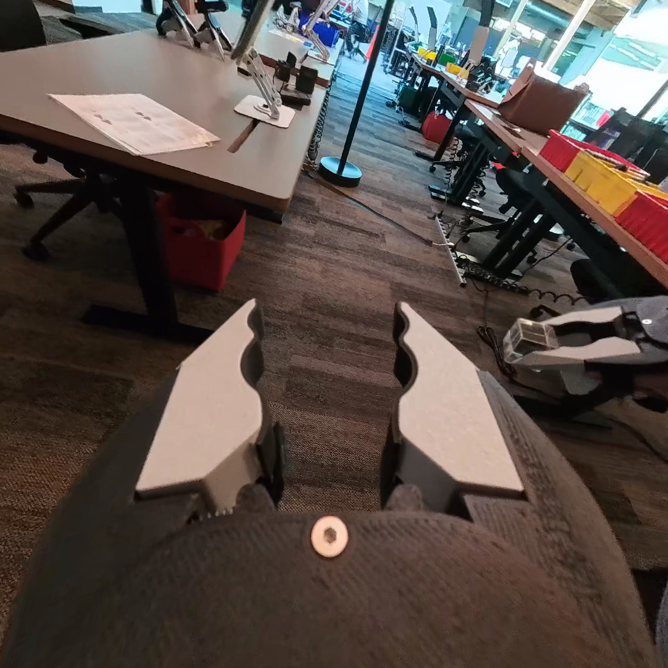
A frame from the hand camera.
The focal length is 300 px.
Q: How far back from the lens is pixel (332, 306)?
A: 151.5 centimetres
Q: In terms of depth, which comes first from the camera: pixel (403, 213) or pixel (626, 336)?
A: pixel (626, 336)
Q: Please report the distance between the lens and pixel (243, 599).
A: 4.3 centimetres
